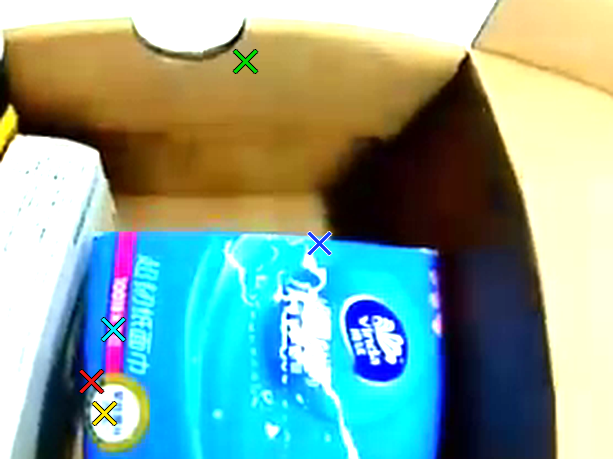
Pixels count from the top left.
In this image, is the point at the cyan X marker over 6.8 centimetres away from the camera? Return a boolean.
True
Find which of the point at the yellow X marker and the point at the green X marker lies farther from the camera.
the point at the green X marker
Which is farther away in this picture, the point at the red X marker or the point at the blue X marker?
It would be the point at the blue X marker.
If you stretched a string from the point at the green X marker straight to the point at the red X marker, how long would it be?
approx 9.0 centimetres
